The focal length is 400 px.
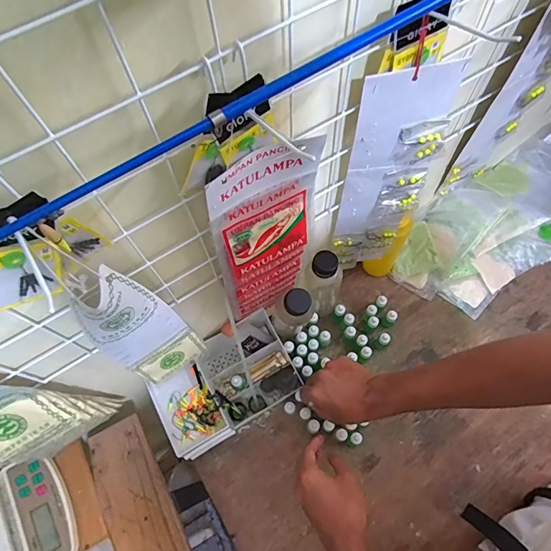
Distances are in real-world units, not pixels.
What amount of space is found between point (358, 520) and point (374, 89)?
0.486 metres

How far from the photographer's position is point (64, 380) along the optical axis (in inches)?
23.69

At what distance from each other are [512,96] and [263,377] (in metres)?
0.580

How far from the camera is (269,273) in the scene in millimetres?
527

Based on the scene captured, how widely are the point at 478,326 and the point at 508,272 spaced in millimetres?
127

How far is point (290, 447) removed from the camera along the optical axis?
691 millimetres

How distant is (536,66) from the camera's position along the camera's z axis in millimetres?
502

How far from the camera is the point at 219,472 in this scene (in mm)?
676

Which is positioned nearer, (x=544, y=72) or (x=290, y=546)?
(x=544, y=72)

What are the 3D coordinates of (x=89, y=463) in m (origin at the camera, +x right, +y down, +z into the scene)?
(-0.288, 0.290, 0.626)

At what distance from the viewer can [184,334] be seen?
56.3 centimetres

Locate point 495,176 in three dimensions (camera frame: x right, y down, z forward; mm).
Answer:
(446, -200, 821)

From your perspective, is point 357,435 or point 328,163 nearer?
point 328,163

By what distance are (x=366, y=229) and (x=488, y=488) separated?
0.465 metres

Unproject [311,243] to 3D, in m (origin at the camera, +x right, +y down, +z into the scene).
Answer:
(0.056, -0.051, 0.644)

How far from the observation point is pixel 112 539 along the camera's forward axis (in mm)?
579

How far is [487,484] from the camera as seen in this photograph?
25.86 inches

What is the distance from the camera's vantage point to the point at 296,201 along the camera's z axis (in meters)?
0.432

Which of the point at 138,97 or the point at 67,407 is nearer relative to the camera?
the point at 138,97

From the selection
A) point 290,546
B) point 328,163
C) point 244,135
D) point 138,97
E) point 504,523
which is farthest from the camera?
point 290,546

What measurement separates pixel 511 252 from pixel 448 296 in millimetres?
155

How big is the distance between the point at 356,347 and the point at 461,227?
308mm

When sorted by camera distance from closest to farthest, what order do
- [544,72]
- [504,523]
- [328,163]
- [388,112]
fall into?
[388,112]
[328,163]
[544,72]
[504,523]
